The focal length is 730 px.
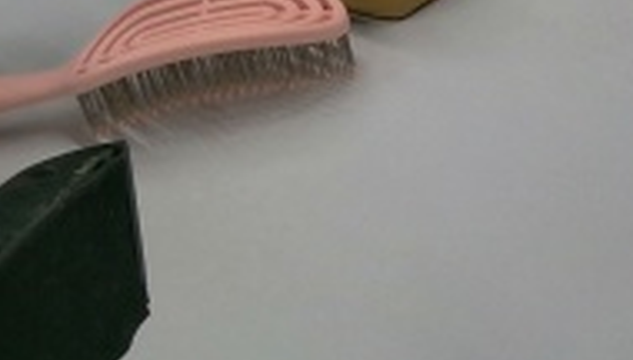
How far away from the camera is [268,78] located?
0.32m

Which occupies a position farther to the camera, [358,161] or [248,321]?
[358,161]

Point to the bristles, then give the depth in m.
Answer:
[228, 75], 0.317 m

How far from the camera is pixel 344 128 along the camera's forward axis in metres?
0.28

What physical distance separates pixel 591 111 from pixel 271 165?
0.12 meters

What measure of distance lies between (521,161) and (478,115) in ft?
0.11

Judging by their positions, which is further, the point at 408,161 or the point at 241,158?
the point at 241,158

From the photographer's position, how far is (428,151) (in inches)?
10.27

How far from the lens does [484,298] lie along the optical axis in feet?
0.68

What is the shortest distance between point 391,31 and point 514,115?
9.0 cm

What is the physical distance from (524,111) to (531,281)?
0.268 feet

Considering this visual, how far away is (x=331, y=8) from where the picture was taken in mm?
301

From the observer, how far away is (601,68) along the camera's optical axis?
0.27m

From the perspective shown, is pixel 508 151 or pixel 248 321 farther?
pixel 508 151

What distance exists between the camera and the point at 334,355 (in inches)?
8.08

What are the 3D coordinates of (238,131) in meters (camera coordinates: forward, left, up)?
(0.299, 0.030, 0.020)

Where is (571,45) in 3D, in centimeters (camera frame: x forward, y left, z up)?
(29.0, -10.8, 5.7)

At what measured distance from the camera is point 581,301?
19.5cm
